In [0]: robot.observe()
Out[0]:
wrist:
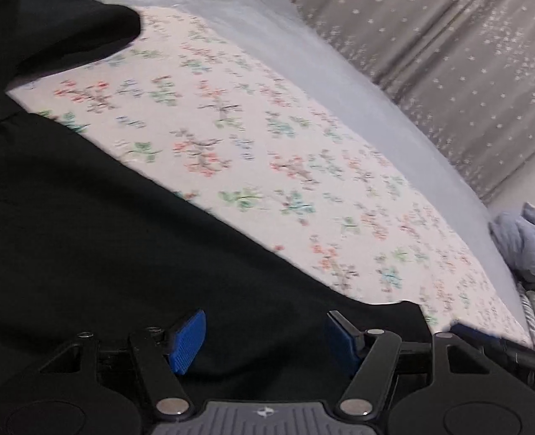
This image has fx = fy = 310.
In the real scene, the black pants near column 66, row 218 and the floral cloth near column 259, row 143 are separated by 18.4 centimeters, point to point.
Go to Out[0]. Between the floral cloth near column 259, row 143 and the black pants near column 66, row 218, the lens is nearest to the black pants.
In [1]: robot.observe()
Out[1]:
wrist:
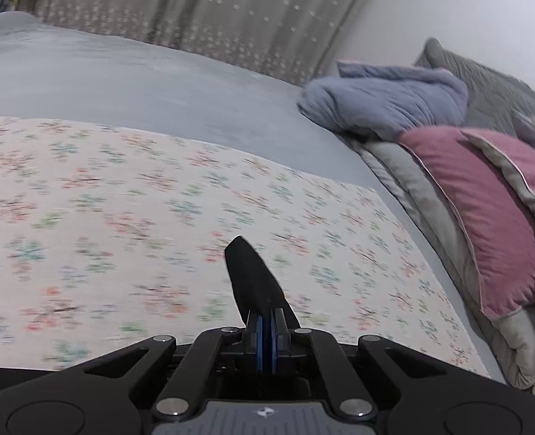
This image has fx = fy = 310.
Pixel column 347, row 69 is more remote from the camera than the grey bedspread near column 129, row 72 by 46.8 centimeters.
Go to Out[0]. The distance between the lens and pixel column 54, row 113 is 16.4 centimeters.
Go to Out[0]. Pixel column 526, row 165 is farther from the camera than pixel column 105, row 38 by 136.7 centimeters.
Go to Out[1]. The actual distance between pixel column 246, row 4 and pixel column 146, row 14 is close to 59.8 centimeters.
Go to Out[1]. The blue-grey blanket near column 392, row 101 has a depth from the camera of 85.2 centimeters.
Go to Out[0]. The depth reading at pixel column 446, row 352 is 7.6 centimeters.
